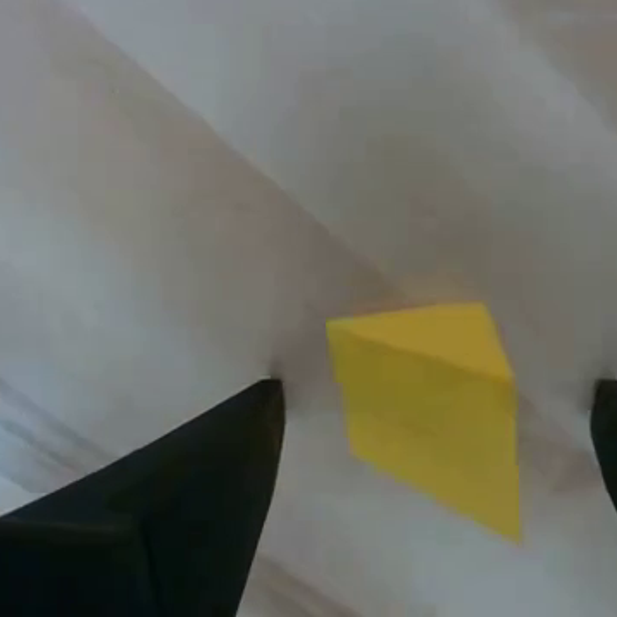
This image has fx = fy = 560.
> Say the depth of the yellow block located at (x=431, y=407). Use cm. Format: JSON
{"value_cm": 10.5}
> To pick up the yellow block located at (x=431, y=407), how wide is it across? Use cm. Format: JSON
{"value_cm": 3.2}
